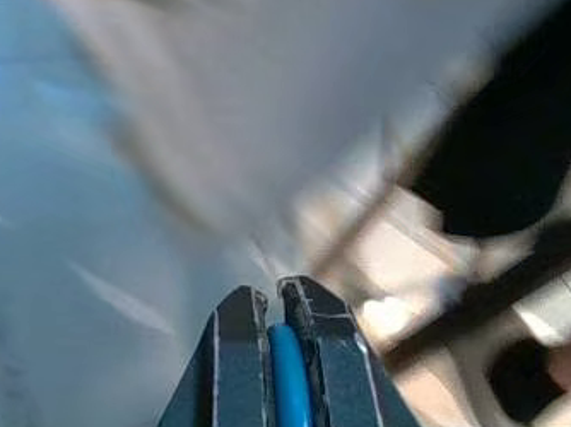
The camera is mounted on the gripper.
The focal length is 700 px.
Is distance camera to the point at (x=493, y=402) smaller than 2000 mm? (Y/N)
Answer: Y
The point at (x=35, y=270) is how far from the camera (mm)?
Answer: About 825 mm from the camera.
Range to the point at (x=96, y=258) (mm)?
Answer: 868 mm from the camera.
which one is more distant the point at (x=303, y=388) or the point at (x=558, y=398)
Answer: The point at (x=558, y=398) is further away.
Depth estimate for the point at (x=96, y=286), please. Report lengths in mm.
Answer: Looks like 851 mm.
